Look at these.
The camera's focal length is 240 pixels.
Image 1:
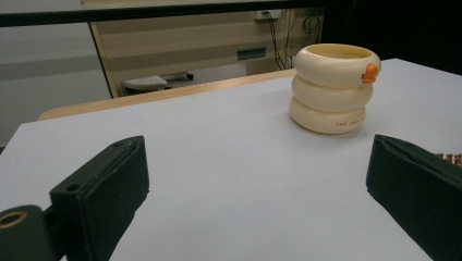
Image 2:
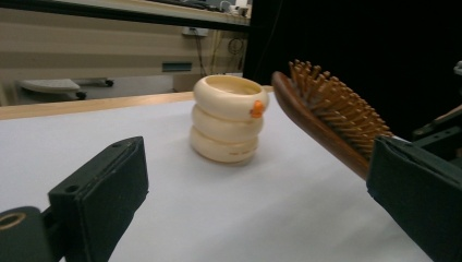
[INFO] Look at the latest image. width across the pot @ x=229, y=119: 94 mm
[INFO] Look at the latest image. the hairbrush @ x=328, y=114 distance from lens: 186 mm
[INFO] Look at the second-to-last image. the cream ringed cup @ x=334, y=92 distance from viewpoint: 278 mm
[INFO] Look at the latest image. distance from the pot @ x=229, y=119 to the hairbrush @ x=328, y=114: 132 mm
